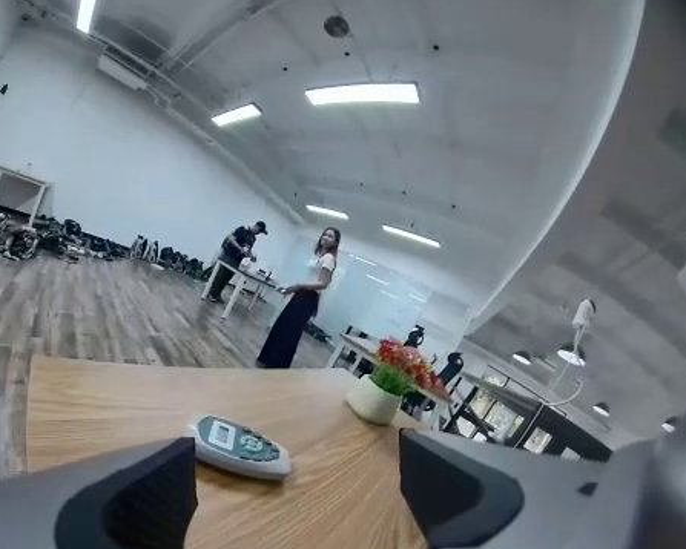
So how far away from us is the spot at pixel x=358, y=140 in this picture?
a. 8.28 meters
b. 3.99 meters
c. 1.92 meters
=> b
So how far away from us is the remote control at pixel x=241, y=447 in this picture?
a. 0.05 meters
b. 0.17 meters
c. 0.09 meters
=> b
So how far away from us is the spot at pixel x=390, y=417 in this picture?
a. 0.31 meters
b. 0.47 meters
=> b
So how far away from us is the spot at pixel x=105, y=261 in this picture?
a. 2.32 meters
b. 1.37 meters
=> a
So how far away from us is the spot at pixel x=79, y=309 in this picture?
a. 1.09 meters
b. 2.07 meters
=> a
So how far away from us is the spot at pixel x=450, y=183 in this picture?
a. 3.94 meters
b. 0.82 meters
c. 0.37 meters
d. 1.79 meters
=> a
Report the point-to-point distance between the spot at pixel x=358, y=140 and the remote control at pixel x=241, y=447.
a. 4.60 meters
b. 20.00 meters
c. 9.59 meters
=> a
